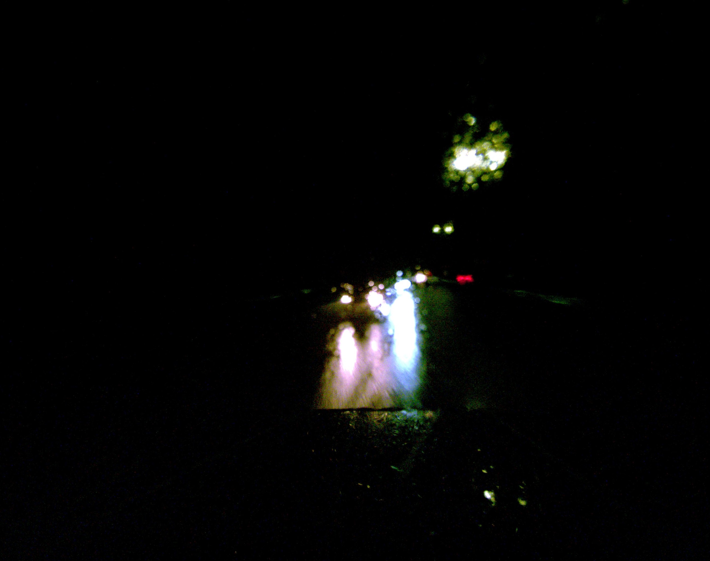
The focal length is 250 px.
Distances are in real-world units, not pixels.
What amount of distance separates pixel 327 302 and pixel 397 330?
33.6ft

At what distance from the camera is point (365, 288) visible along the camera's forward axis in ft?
32.7

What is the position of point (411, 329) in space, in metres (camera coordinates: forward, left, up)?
(7.74, -1.70, -1.42)

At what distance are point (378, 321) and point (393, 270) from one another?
5681 centimetres

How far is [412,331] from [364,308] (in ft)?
8.29

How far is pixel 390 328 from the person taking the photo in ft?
26.5

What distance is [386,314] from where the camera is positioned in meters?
10.8

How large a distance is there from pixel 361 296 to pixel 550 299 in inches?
255

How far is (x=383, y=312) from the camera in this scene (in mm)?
10105

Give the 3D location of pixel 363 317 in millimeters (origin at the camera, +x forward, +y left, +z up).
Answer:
(9974, -280, -1361)

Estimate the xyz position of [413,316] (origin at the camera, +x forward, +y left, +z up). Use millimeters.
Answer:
(10158, -2336, -1338)

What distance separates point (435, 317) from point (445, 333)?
2.69 m

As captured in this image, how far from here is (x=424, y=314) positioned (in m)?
10.3

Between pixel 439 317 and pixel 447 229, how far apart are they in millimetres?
41553

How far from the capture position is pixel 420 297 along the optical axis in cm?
1842

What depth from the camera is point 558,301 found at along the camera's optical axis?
783 cm

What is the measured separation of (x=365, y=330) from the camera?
9.88m

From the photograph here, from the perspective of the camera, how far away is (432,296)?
18.5 meters
